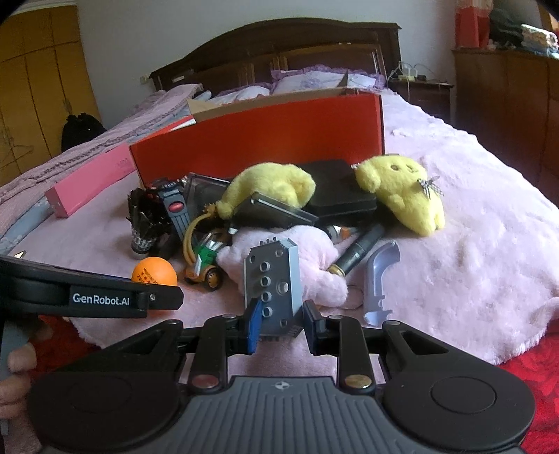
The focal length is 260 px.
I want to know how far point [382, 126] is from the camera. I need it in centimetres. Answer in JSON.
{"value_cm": 27.1}

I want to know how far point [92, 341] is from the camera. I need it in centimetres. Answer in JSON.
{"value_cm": 18.2}

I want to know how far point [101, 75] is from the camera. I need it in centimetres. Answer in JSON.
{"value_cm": 187.0}

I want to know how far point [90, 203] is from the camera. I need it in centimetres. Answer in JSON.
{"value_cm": 54.8}

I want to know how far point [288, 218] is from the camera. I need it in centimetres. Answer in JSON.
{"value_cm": 20.7}

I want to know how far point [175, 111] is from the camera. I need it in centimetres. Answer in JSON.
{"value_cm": 147.4}

